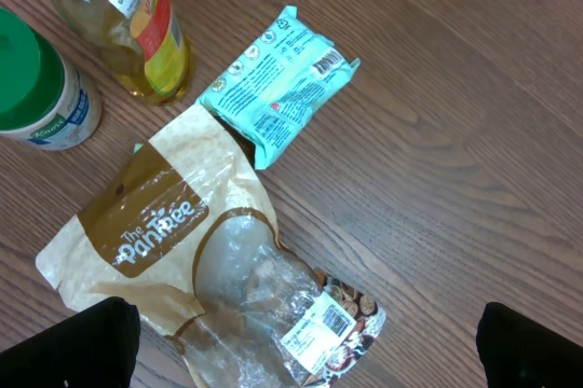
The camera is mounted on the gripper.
Prompt: As viewed from the wrist camera, by how much is the teal packet above or below the gripper's line (m)? Just the number. Count up as positive.
Response: 0.022

Prompt: Quick one: lateral offset from the jaws to the green-lidded jar (m)? Just the number. Use signs: + is left.
Response: 0.153

Prompt: Should the arm shift up or down, in the image from its camera, to be aimed at the white barcode label at [322, 329]?
Response: down

Prompt: Quick one: in the hand's frame, is the green-lidded jar up or down from the tool line, and how far (m)? Just the number. Count up as positive.
Response: 0.036

Prompt: If the end effector travels 0.084 metres straight along where it's pointed, does it stop short of the green-lidded jar?
Response: yes

